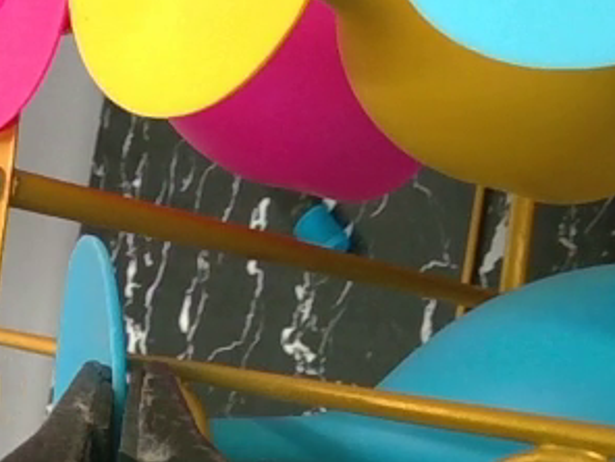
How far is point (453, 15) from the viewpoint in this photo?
16.0 centimetres

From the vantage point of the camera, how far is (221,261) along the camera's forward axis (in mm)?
637

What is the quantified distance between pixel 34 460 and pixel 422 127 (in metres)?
0.19

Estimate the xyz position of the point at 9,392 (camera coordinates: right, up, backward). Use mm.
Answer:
(-254, -137, -733)

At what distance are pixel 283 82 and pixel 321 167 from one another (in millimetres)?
47

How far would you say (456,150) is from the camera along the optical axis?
0.881 feet

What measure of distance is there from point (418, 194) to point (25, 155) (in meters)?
0.36

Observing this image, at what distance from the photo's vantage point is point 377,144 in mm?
326

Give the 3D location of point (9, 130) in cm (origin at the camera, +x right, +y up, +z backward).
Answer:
(-7.7, 2.6, -22.4)

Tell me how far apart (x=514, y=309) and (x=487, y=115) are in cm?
7.6

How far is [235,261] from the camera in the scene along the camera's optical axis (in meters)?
0.63

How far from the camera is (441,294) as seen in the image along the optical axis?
1.312ft

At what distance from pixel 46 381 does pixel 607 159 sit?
581 millimetres

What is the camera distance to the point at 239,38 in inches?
6.94

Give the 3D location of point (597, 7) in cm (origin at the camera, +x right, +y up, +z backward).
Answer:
(4.3, 3.4, -14.7)

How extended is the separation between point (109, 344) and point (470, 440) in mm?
70

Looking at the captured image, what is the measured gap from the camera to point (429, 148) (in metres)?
0.27

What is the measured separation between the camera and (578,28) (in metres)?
0.15
